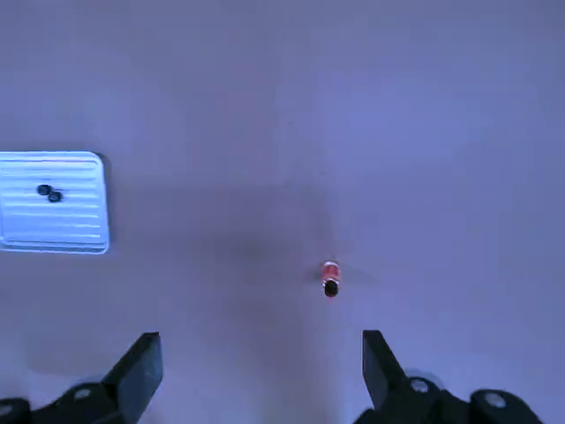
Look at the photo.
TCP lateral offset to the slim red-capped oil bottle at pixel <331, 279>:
8.7 cm right
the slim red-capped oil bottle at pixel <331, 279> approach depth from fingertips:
40.8 cm
